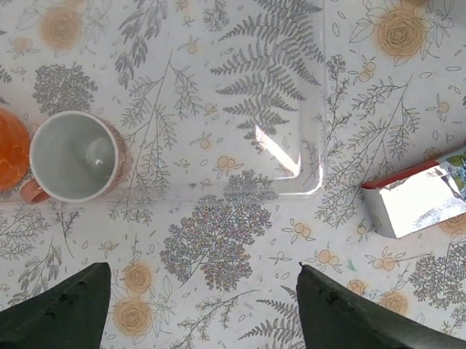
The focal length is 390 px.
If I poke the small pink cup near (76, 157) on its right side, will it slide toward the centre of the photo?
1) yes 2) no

2)

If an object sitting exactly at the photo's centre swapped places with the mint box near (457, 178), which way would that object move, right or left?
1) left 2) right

2)

